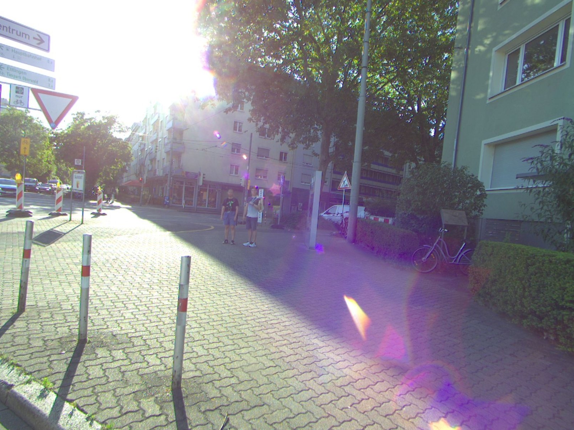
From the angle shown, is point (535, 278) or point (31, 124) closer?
point (535, 278)

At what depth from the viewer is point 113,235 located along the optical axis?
10343 millimetres

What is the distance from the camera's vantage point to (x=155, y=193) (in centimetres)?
5142

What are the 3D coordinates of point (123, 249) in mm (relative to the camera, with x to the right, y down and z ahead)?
(-3807, 787, 8187)

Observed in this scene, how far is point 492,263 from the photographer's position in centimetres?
544

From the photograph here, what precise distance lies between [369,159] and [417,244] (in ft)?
49.4

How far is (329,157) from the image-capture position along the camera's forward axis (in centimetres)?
2392

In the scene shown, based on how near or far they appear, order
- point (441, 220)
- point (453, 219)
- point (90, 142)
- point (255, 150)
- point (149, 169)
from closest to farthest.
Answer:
point (453, 219) < point (441, 220) < point (90, 142) < point (255, 150) < point (149, 169)

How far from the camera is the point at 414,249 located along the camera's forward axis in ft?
28.8

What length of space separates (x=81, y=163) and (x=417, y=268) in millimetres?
38464

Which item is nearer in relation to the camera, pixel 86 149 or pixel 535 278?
pixel 535 278

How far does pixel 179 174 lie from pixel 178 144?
135 inches

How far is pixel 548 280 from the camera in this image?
4269 millimetres

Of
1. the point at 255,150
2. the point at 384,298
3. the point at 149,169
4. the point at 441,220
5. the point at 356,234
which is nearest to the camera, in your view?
the point at 384,298

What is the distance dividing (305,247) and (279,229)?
27.5ft

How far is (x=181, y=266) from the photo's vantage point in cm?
694

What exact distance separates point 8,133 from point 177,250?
81.4 metres

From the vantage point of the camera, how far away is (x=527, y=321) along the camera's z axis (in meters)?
4.68

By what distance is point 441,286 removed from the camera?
289 inches

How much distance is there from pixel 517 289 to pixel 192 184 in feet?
138

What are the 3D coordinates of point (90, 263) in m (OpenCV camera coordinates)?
(-3.67, 0.88, 6.52)

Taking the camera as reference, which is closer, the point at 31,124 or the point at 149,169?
the point at 149,169

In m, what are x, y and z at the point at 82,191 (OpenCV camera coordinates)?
(-7.22, -0.80, 12.43)
